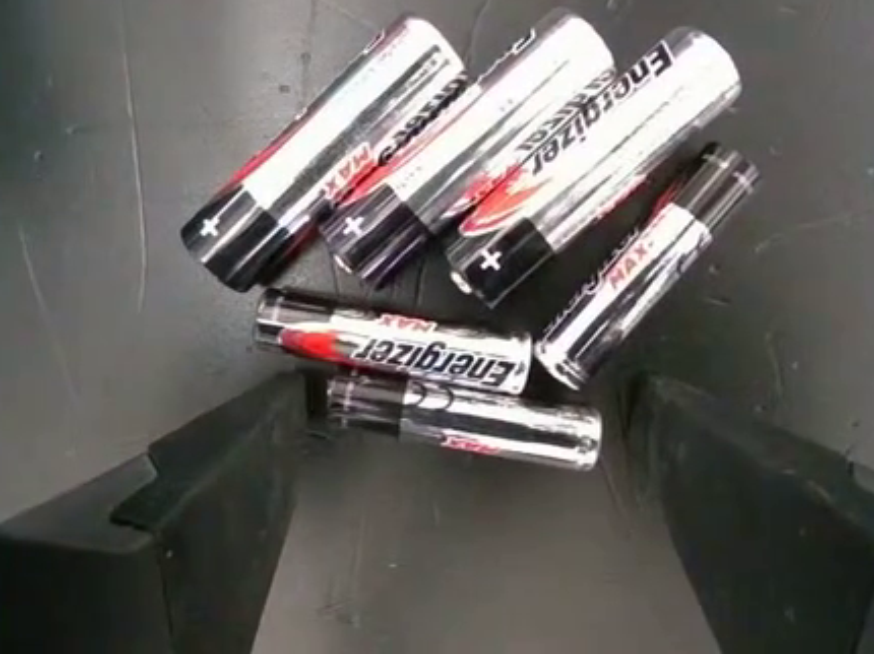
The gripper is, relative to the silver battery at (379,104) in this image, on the right.
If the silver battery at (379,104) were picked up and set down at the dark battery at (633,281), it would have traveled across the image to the right.
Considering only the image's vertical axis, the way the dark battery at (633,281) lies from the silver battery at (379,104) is down.
